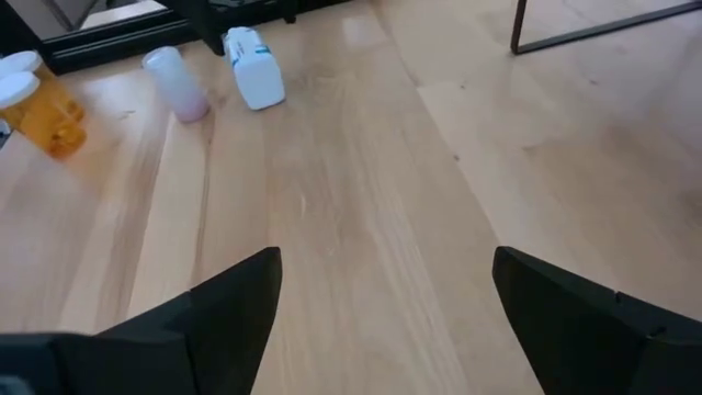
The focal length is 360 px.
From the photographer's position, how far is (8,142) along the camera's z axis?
0.367 metres

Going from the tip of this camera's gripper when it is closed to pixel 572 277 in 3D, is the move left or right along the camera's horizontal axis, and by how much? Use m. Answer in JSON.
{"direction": "right", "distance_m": 0.040}

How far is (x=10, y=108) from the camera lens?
0.294m

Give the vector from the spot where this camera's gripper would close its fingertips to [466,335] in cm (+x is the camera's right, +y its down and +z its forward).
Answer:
(4.9, 5.2, 7.3)

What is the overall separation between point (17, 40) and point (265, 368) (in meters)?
0.493

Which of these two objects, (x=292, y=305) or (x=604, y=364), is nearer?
(x=604, y=364)

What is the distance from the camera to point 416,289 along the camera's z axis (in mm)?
201

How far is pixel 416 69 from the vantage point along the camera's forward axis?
0.332m

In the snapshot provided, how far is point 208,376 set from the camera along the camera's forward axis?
0.213 ft

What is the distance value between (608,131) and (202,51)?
42.5 centimetres

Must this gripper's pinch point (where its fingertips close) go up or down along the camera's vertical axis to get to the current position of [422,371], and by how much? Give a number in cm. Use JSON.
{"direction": "down", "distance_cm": 6.7}

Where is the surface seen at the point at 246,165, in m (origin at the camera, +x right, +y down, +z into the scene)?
(-0.086, -0.028, 0.287)

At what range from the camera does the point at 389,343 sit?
0.606ft

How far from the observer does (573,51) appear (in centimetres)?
31.2

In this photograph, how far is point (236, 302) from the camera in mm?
75

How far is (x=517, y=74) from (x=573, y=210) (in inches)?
5.71

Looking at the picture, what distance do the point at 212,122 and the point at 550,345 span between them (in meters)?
0.326

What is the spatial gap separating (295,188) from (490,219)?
0.449 feet

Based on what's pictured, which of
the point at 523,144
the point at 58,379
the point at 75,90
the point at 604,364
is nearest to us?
the point at 58,379

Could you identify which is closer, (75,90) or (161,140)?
(161,140)

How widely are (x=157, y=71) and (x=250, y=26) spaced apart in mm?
181

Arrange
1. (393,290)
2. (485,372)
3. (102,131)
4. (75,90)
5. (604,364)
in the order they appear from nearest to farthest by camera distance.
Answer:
(604,364)
(485,372)
(393,290)
(102,131)
(75,90)

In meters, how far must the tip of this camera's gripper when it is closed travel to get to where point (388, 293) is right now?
0.100

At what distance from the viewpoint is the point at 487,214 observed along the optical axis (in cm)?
22.3

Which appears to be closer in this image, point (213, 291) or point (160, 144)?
point (213, 291)

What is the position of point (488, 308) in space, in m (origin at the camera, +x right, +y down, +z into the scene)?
(0.073, 0.059, 0.188)

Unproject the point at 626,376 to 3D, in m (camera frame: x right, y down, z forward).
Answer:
(0.047, 0.031, 0.060)
